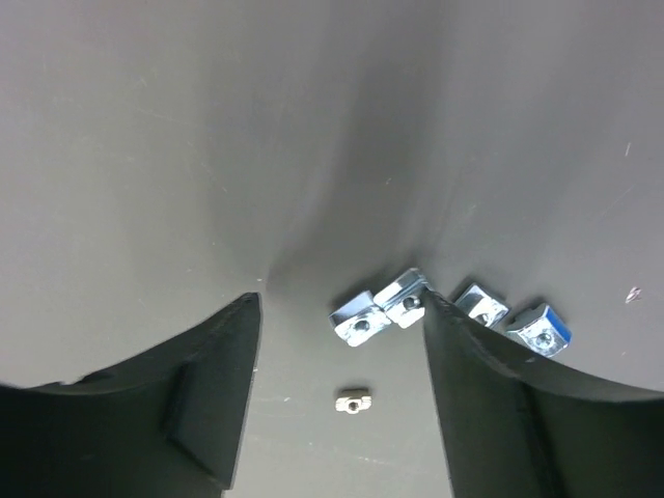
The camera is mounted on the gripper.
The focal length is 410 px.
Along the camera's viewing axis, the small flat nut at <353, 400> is 18cm out.
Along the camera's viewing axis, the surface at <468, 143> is 13cm out.
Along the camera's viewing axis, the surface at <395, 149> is 13cm out.
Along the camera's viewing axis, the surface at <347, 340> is 16cm out.
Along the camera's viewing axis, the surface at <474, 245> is 15cm out.
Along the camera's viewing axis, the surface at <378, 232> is 15cm out.
